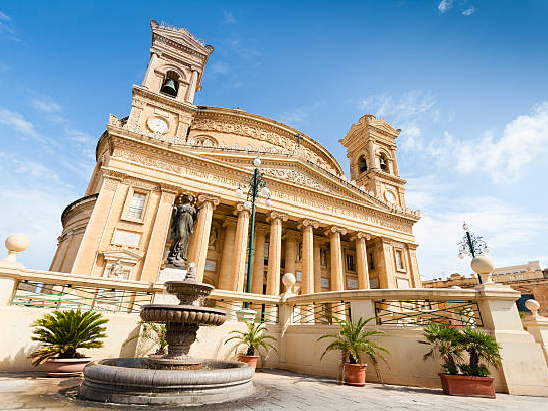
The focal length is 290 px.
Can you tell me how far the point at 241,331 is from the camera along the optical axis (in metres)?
9.67

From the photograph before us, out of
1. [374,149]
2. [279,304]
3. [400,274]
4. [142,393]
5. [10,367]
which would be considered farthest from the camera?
[374,149]

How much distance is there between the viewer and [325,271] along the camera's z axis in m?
26.9

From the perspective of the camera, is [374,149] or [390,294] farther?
[374,149]

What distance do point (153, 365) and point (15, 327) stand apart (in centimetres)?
486

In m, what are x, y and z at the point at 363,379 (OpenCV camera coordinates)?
(2.17, 4.21, 6.96)

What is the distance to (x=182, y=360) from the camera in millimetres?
5577

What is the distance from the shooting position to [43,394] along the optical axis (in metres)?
4.83

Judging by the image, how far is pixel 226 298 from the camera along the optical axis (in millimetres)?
10351

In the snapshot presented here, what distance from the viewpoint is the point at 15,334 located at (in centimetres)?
765

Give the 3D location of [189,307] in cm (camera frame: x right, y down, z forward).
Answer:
(-155, 190, 541)

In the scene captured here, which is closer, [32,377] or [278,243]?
[32,377]

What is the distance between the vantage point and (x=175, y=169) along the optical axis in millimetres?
19958

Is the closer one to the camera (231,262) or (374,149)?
(231,262)

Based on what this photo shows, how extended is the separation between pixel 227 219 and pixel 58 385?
18263 millimetres

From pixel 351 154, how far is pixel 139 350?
110ft

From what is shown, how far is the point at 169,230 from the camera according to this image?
20804 millimetres

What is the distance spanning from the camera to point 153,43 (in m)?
26.6

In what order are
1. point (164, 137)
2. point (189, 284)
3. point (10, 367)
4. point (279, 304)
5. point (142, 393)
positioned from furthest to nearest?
1. point (164, 137)
2. point (279, 304)
3. point (10, 367)
4. point (189, 284)
5. point (142, 393)

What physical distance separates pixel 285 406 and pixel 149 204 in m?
16.3

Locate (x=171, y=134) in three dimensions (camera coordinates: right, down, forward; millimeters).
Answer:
(-8040, -5603, 23056)

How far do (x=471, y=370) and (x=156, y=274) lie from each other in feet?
50.4

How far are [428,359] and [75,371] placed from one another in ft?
27.8
